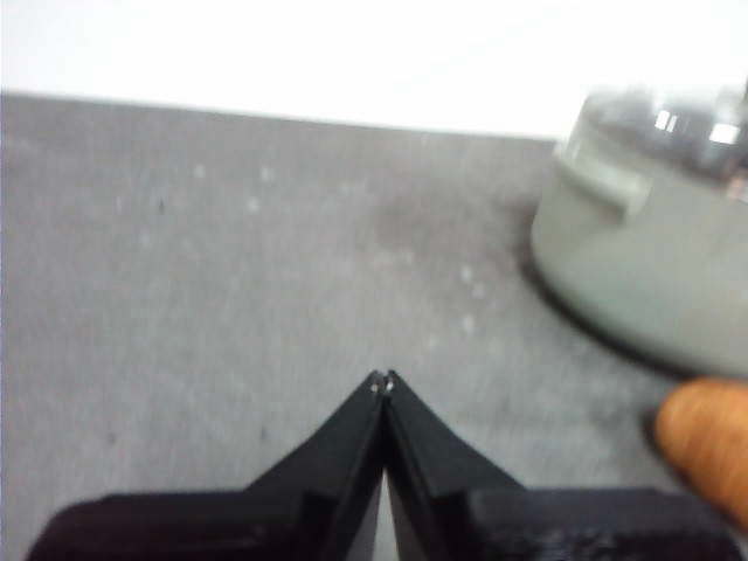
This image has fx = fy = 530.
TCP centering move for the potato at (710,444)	Right by 17 cm, down by 11 cm.
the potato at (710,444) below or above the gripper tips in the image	Below.
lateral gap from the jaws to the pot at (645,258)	Right by 17 cm.
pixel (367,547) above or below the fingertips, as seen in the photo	Below.
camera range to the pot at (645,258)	34 cm.
